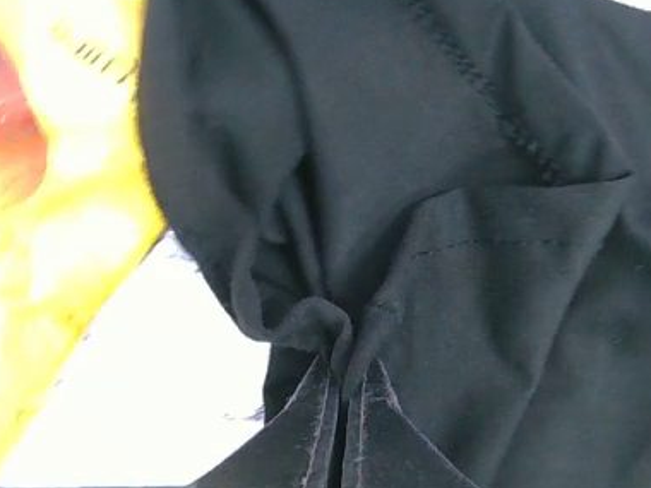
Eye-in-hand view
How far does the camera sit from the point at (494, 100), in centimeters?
14 cm

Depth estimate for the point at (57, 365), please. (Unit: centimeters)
14 cm

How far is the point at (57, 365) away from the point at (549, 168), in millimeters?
112 mm

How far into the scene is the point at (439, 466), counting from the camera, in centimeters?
8 cm

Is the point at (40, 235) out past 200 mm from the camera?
No

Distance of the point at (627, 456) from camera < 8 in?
Yes

